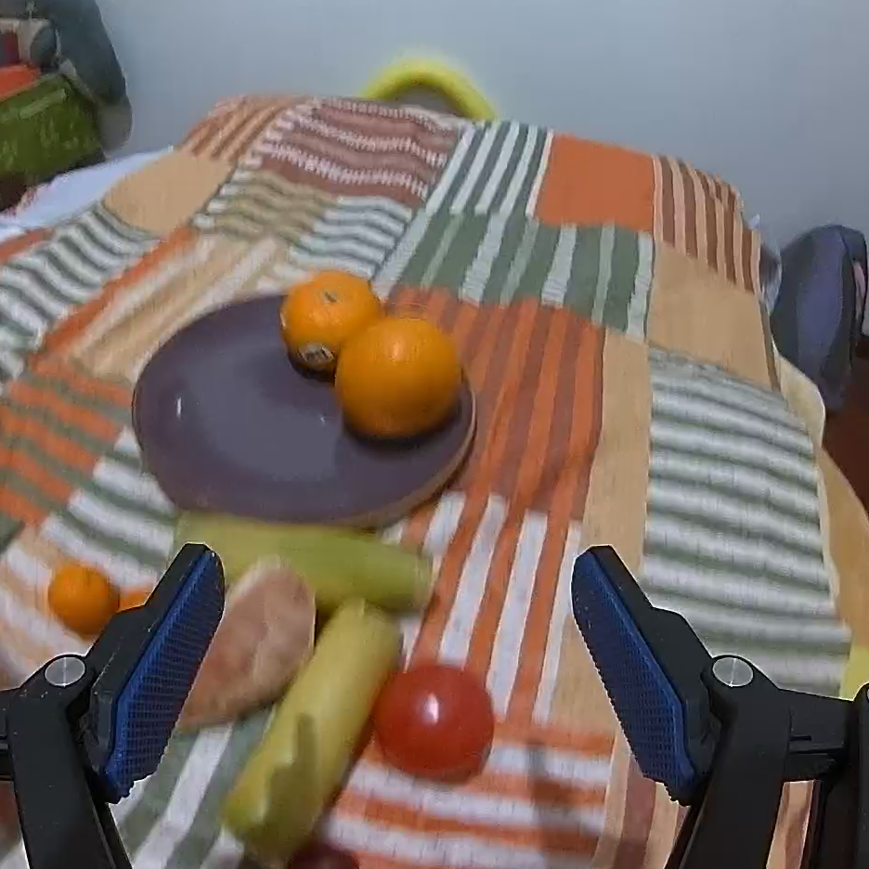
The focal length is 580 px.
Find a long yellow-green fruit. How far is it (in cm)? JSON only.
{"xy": [295, 771], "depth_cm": 17.5}
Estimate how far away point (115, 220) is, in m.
0.469
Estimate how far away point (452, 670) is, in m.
0.202
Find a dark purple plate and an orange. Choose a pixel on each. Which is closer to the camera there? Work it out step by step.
Dark purple plate: pixel (238, 432), depth ≈ 31.4 cm
Orange: pixel (398, 378), depth ≈ 28.0 cm
Comparison: 28.0 < 31.4
Answer: orange
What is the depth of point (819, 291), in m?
1.034
